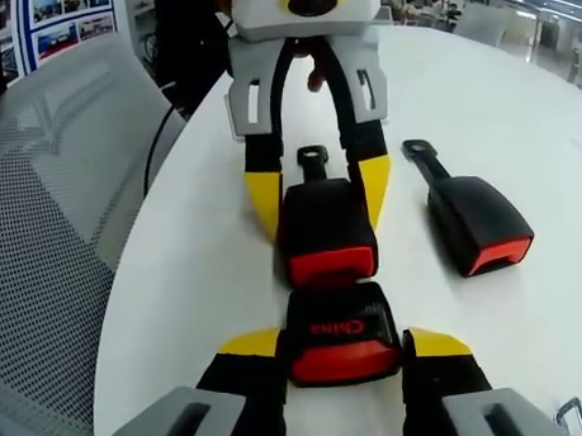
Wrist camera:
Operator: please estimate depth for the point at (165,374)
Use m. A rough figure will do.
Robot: 0.12 m
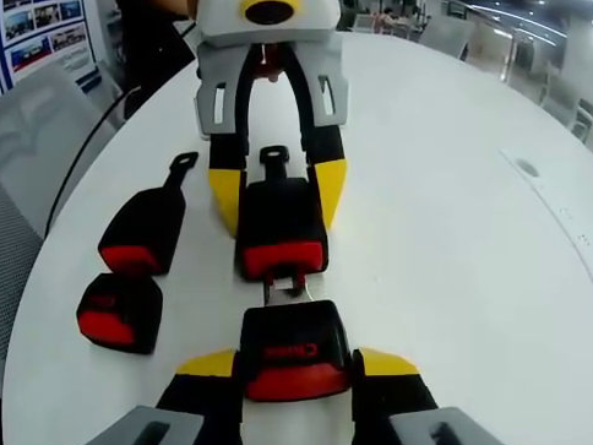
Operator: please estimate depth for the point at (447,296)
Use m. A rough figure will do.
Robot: 0.14 m
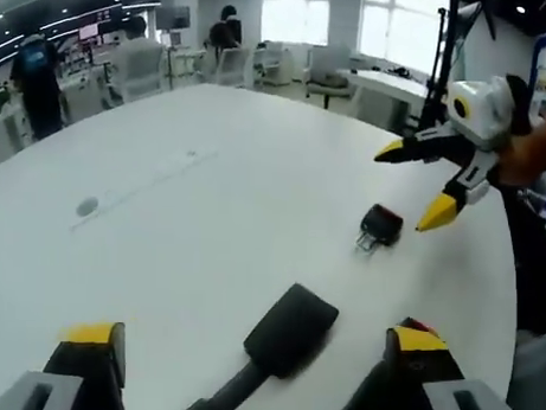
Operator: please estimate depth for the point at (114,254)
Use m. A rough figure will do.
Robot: 0.25 m
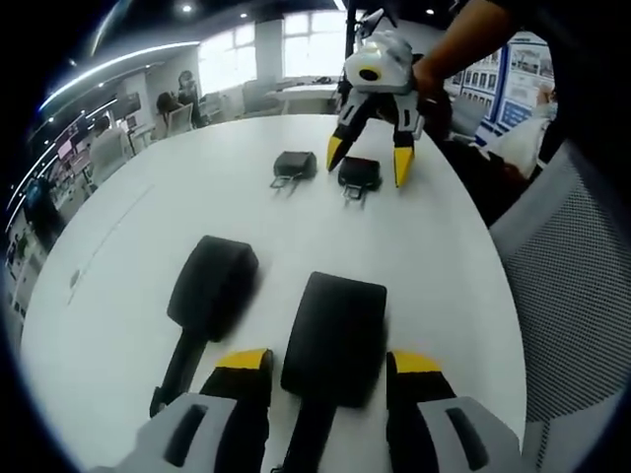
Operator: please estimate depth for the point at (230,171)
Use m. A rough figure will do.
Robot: 0.29 m
